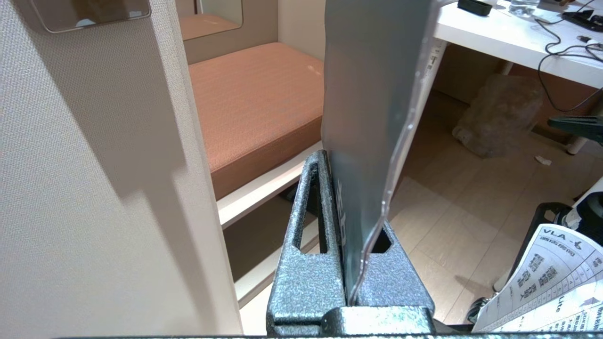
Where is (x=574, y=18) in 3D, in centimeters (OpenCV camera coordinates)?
(74.0, -41.4, 81.6)

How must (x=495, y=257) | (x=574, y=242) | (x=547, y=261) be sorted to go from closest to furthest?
(x=574, y=242), (x=547, y=261), (x=495, y=257)

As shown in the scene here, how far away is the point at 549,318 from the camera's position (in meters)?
0.278

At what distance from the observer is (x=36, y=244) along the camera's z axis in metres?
0.269

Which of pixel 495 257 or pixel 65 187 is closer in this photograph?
pixel 65 187

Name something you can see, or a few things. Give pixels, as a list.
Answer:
- sign (372, 117)

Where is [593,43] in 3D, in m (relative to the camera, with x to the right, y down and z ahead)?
(0.672, -0.296, 0.694)

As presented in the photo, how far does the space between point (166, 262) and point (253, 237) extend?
0.627 meters

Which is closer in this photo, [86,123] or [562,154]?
[86,123]

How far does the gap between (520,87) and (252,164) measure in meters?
1.423

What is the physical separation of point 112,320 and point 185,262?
0.107m

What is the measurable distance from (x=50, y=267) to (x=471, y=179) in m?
1.532

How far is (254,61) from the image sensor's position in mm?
970

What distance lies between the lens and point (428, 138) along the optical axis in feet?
5.193

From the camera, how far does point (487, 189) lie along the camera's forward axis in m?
1.378

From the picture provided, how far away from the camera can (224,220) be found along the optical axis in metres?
0.644

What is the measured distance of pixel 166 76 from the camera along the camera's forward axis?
0.942ft

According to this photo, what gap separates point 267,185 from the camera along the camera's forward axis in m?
0.720
